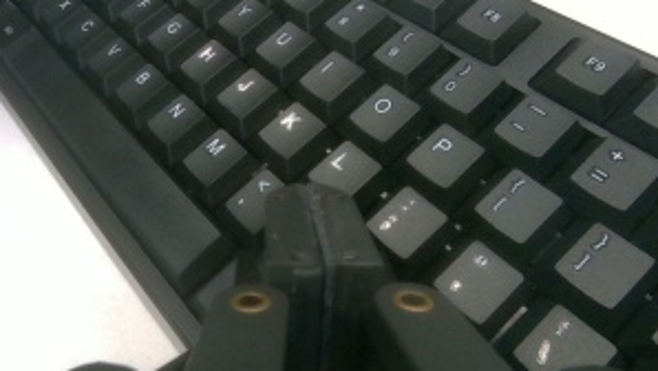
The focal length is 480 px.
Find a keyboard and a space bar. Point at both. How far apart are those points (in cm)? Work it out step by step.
Keyboard: at (221, 62), depth ≈ 14.1 cm
Space bar: at (186, 246), depth ≈ 11.7 cm
Gap across the image ≈ 5.1 cm
Depth gap = 14.1 - 11.7 = 2.4 cm
Total distance = sqrt(gap across the image^2 + depth gap^2) = sqrt(5.1^2 + 2.4^2) = 5.6 cm
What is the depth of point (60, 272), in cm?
14.4
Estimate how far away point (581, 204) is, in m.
0.102
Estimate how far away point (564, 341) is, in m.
0.089
